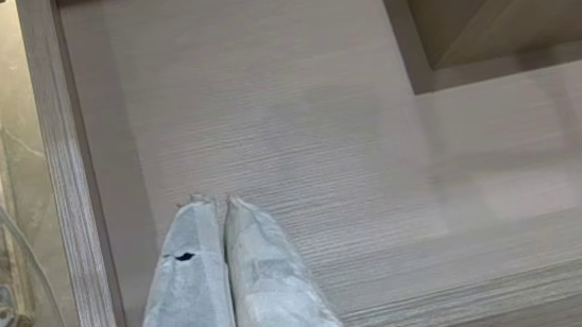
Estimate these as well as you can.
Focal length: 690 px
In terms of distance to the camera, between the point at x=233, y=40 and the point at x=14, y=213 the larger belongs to the point at x=14, y=213.
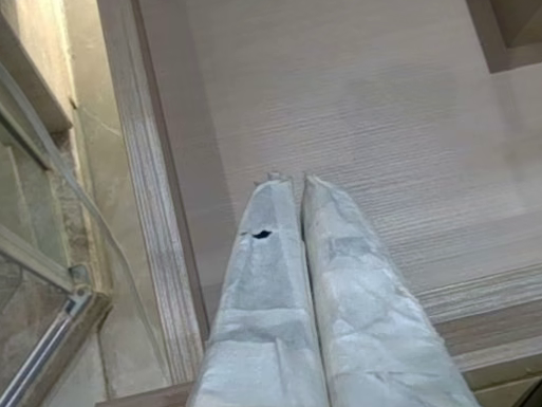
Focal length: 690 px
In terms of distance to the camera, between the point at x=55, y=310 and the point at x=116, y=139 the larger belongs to the point at x=116, y=139.
